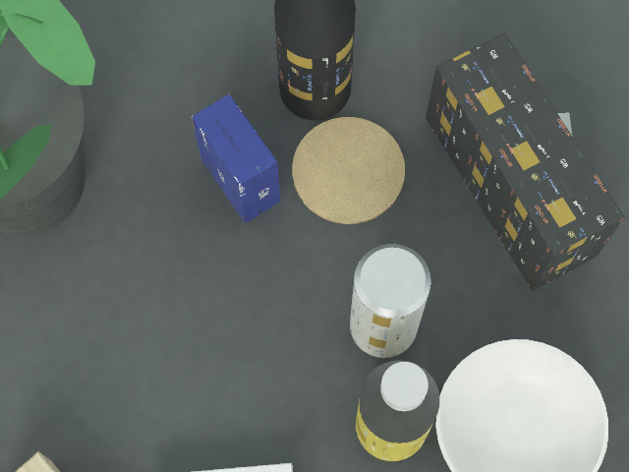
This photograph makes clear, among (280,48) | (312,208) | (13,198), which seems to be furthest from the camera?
(312,208)

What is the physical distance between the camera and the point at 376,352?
987 millimetres

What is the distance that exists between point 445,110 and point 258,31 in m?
0.19

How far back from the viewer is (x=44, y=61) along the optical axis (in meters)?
0.72

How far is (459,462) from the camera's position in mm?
962

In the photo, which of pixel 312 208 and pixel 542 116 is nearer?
pixel 542 116

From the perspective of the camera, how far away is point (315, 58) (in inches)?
37.72

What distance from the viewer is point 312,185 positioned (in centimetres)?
104.7

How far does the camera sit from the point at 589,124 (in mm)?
1067

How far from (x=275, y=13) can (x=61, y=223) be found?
253 millimetres

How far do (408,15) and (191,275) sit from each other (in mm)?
292

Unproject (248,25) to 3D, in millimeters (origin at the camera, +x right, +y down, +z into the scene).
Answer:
(-56, -179, 1096)

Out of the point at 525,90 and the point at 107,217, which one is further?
the point at 107,217

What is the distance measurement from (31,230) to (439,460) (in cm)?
36.6

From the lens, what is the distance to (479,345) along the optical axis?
3.311 feet

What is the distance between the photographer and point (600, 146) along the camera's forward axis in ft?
3.48

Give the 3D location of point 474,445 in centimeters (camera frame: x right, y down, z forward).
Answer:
(12.2, 16.0, 98.1)
